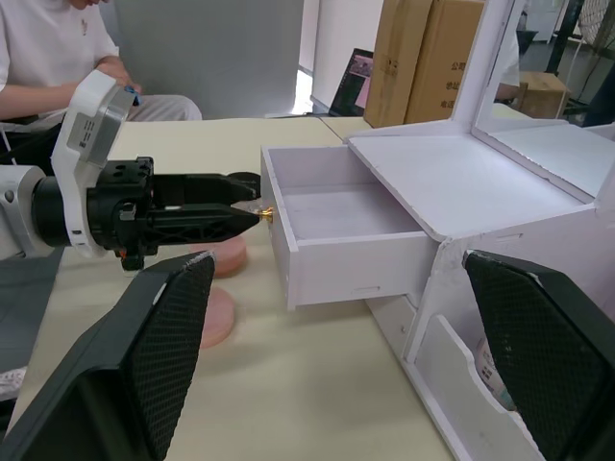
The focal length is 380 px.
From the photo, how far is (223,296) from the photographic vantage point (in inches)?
12.71

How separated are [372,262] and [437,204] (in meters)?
0.058

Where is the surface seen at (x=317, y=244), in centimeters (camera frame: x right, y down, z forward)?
(0.3, 1.1, 21.6)

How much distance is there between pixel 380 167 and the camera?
291 mm

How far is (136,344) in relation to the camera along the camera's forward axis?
0.200ft

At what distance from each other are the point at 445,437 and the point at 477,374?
0.170ft

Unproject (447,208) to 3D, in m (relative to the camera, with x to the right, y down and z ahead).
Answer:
(0.086, -0.010, 0.240)

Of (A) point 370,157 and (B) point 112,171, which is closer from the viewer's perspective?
(B) point 112,171

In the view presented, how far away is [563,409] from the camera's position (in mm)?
67

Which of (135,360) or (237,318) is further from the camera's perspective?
(237,318)

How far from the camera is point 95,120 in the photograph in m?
0.206

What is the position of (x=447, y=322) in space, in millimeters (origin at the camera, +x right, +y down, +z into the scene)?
(85, 61, 238)

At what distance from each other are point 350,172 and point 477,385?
8.13 inches

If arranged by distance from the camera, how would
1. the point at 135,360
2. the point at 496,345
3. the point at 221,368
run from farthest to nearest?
the point at 221,368
the point at 496,345
the point at 135,360

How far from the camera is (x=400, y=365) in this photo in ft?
0.928

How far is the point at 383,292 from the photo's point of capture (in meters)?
0.251

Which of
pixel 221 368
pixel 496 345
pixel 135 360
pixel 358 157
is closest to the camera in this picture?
pixel 135 360

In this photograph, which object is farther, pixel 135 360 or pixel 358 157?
pixel 358 157

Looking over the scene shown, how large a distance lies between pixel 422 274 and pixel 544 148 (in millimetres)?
170

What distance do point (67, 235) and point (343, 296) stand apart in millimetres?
185

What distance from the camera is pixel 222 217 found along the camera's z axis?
246mm

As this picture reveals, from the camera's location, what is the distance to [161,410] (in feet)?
0.225

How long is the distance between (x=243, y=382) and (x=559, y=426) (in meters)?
0.226
